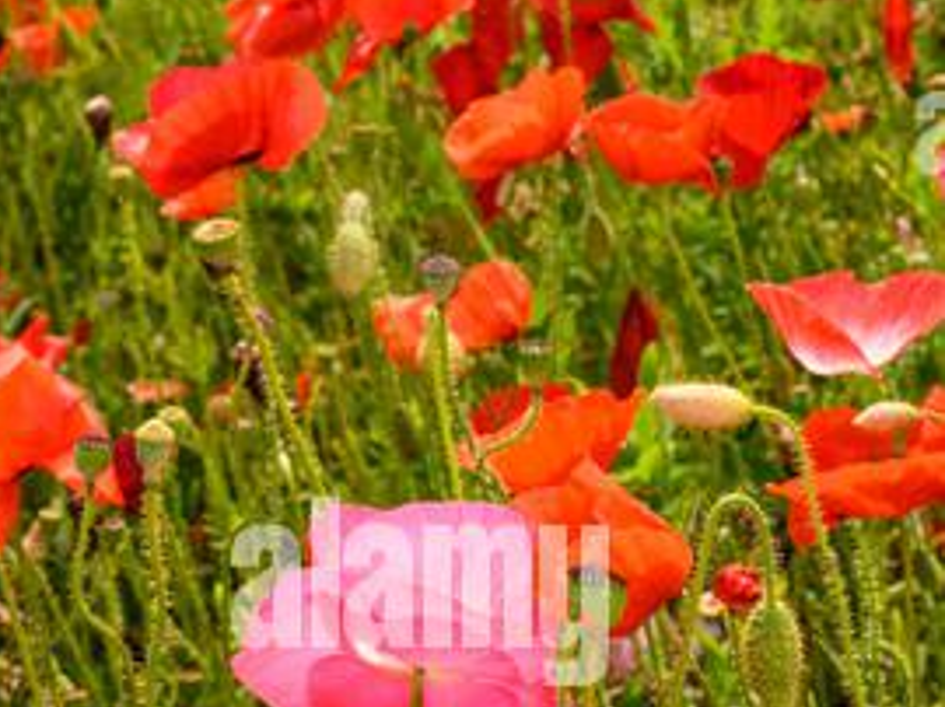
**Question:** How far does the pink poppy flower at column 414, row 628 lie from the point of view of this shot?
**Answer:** Around 0.889 m.

